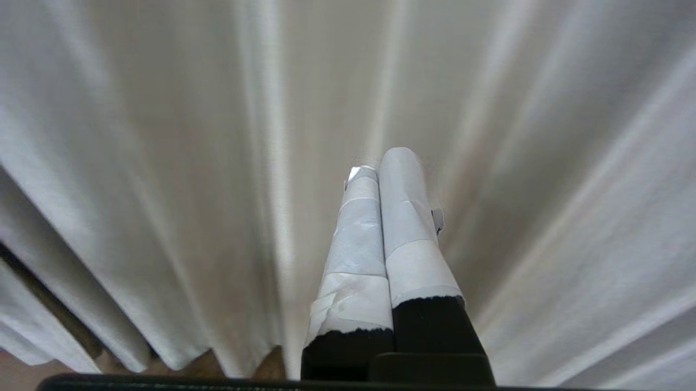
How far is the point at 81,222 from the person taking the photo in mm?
536

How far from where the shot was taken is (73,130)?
42.7cm

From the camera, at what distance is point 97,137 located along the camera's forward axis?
0.437 m

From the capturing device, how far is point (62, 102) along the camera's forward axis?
40.0cm

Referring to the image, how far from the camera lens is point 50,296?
69.3 centimetres

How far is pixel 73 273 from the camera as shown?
0.653m

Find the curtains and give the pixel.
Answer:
(544, 189)

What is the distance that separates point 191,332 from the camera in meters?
0.843

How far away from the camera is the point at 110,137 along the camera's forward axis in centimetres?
43.7
